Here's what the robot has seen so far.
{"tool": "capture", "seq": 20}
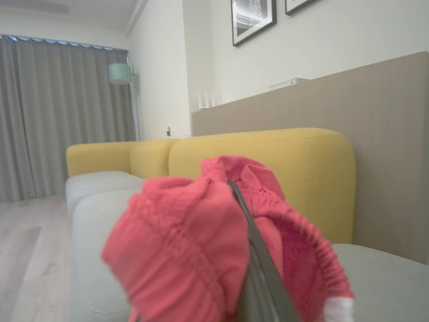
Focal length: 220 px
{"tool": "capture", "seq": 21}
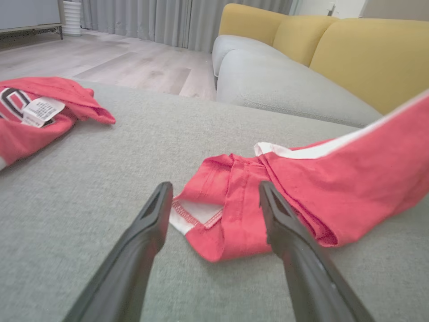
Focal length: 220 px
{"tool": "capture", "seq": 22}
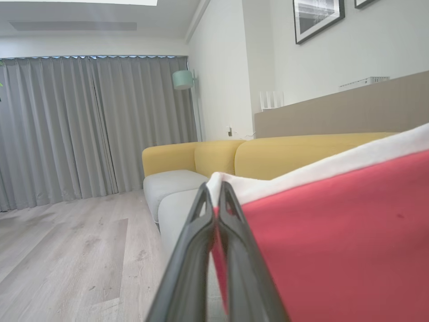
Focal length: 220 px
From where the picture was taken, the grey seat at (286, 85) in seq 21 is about 0.74 meters away.
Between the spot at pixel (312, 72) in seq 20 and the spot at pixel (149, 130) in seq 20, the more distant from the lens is the spot at pixel (149, 130) in seq 20.
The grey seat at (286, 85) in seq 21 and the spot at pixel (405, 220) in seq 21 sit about 0.60 meters from each other.
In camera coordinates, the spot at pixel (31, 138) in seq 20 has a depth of 2.78 meters.
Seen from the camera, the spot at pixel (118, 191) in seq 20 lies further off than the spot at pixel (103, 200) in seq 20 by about 0.19 meters.
